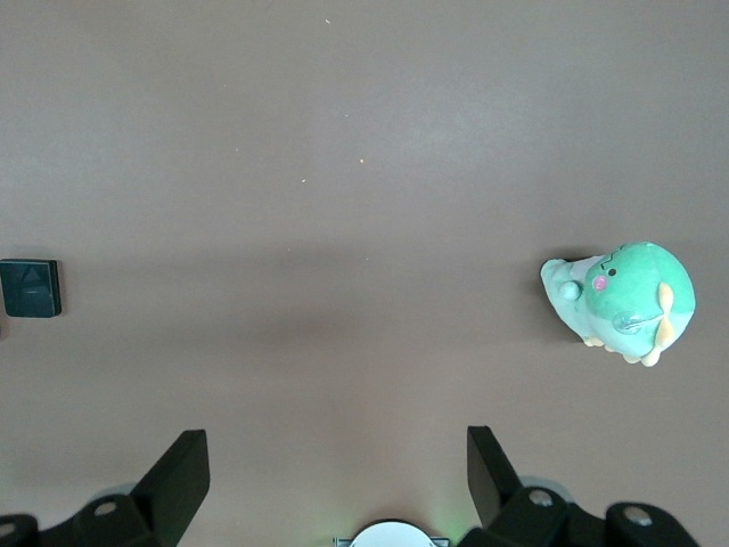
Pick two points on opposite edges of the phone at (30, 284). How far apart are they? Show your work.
Real span ≈ 8.6 cm
Opposite edges: (30, 260), (30, 317)
Span in pixels = 317 − 260 = 57 px
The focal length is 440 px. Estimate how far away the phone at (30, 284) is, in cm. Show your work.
Distance = focal length × real span ÷ span in pixels = 440 × 8.6 ÷ 57 = 66.4 cm
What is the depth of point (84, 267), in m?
0.641
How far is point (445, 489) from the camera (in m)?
0.702
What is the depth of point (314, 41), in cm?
56.4
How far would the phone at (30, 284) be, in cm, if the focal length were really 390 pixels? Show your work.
Distance = focal length × real span ÷ span in pixels = 390 × 8.6 ÷ 57 = 58.8 cm
